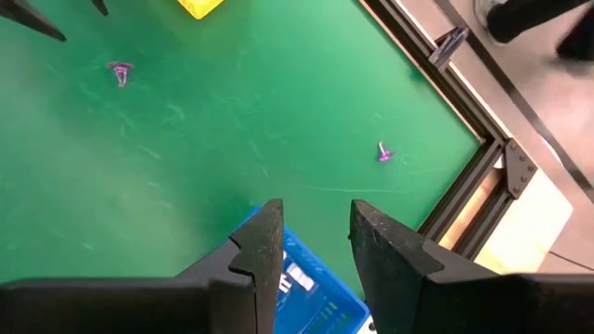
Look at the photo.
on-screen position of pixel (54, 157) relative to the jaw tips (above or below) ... Above.
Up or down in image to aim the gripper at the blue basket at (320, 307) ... Down.
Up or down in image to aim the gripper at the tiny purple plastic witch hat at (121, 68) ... Up.
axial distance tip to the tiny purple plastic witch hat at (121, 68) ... 217 mm.
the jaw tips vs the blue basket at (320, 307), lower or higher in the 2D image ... Higher.
